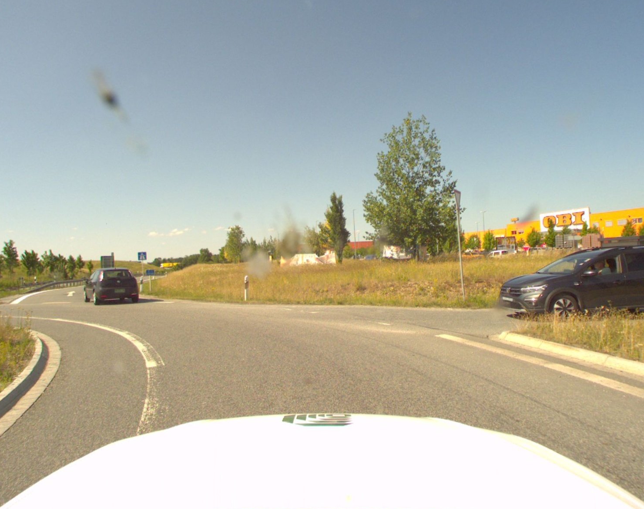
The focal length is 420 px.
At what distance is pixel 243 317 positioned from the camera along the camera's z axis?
1104cm

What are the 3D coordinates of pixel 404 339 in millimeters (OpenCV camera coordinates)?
(1421, 1465, 7414)

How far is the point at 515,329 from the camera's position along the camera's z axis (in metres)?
7.58

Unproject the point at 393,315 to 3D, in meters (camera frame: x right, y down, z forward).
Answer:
(1.76, 1.50, 10.52)

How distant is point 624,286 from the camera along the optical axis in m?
9.50

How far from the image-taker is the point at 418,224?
28899 mm

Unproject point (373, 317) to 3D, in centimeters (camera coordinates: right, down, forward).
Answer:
(124, 151, 1038)

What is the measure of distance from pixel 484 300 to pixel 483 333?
5774mm

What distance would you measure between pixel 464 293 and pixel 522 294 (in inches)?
148

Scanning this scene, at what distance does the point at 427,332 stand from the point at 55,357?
6.47 m

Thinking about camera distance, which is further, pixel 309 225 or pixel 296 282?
pixel 309 225

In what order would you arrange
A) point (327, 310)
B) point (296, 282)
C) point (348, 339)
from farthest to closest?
point (296, 282) → point (327, 310) → point (348, 339)

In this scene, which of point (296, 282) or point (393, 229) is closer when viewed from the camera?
point (296, 282)

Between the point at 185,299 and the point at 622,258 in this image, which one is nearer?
the point at 622,258

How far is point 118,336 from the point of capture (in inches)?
338

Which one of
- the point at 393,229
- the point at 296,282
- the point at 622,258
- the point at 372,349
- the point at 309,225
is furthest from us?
the point at 309,225

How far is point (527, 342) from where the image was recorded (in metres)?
6.86

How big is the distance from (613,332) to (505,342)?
1.49 meters

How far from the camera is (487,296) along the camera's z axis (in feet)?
44.1

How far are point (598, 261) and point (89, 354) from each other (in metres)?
10.6

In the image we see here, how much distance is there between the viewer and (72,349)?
7391 millimetres

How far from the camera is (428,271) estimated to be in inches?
719

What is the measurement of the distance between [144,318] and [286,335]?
5412 millimetres
